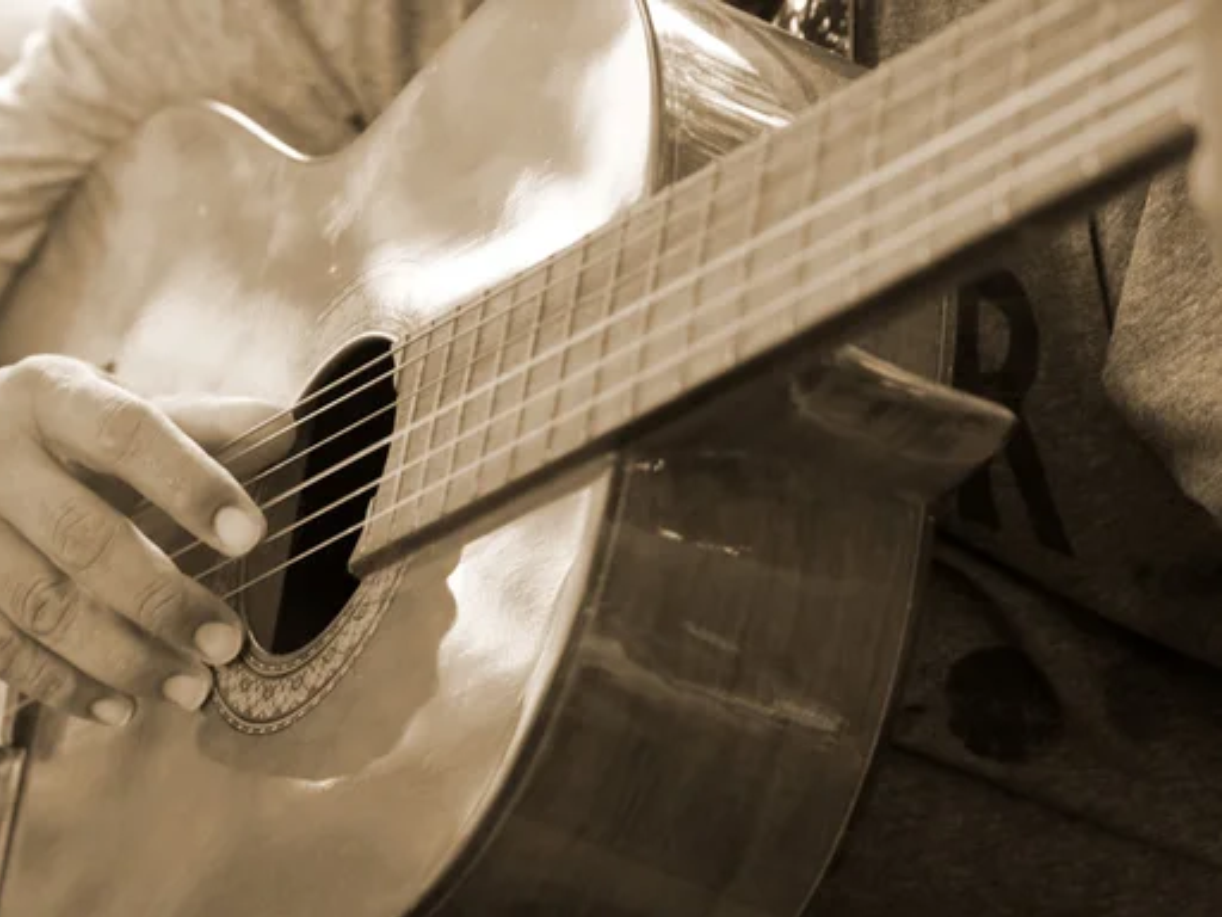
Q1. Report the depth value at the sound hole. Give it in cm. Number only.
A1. 63.0

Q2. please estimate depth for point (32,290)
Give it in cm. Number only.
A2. 88.1

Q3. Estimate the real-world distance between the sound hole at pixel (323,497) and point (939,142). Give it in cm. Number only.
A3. 22.5

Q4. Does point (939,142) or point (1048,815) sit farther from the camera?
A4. point (1048,815)

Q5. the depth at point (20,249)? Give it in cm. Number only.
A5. 88.6

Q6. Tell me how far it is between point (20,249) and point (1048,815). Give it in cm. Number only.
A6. 44.9

